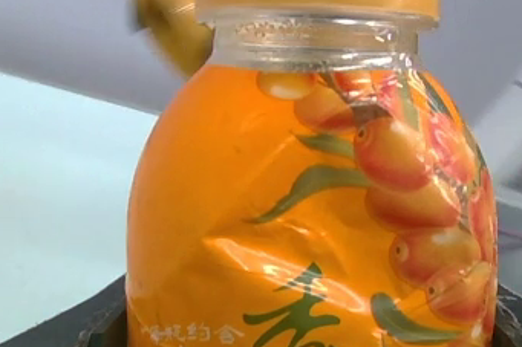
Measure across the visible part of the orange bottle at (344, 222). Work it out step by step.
True span: about 6.2 cm
Edges: (129, 222), (495, 222)
Span in the image = 495 - 129 = 366 px
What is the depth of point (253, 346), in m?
0.085
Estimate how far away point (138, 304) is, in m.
0.099
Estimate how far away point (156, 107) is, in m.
0.903
